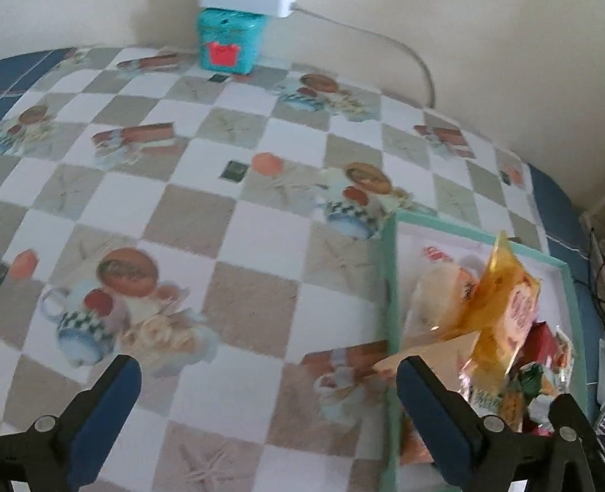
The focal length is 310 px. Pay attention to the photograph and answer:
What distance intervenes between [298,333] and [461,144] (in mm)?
360

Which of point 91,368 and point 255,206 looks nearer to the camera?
point 91,368

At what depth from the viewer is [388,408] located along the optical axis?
20.1 centimetres

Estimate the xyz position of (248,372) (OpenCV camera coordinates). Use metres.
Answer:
(-0.035, 0.085, 0.193)

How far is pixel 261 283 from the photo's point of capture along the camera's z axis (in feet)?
0.742

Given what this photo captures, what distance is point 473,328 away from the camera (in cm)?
18.5

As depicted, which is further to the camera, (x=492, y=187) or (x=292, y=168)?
(x=492, y=187)

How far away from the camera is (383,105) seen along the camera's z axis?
1.263ft

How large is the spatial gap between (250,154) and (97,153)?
15.6 centimetres

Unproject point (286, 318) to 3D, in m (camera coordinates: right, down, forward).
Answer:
(-0.011, 0.052, 0.218)

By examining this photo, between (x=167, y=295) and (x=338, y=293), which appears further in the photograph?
(x=338, y=293)

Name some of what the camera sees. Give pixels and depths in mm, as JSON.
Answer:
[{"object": "tray", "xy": [389, 327], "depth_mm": 222}, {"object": "teal box", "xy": [230, 42], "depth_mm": 311}]

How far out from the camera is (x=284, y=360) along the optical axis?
20.3cm

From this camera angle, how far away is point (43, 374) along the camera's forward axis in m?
0.150

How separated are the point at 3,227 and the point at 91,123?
15.2cm

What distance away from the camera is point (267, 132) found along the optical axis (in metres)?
0.307

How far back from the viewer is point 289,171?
0.286 metres

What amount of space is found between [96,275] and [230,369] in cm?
12.5
